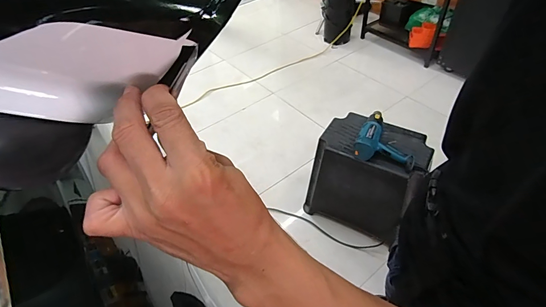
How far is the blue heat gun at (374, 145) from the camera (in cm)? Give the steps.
Edge pixels: (371, 114), (411, 170)
True span ≈ 24.5 cm
Span in the image = √((411 − 371)² + (170 − 114)²) = 69 px
Focal length ≈ 330 px
Depth = focal length × true span ÷ span in the image = 330 × 24.5 ÷ 69 = 117.2 cm
